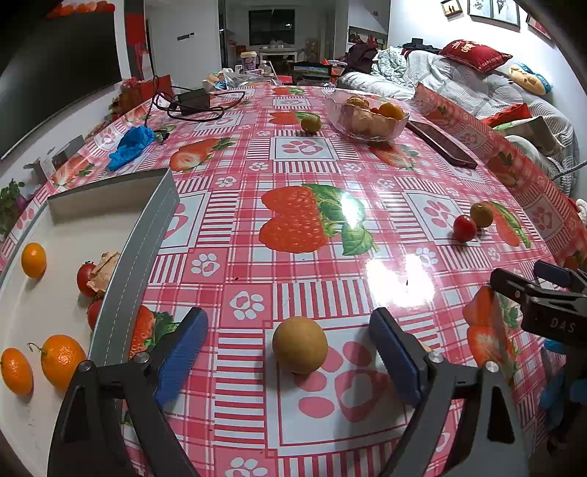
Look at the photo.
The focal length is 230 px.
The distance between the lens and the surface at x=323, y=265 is 14.0 cm.
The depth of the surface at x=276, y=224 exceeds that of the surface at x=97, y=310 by 7.2 cm.
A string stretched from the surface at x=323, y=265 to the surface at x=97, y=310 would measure 14.2 cm.
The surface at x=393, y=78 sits 167.3 cm from the camera.
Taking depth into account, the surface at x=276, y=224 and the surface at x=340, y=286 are 6.5 cm apart.
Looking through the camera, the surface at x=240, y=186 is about 19.3 cm away.
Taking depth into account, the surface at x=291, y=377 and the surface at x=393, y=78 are 269.5 cm apart.
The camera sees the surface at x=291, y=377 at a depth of 9.8 cm.
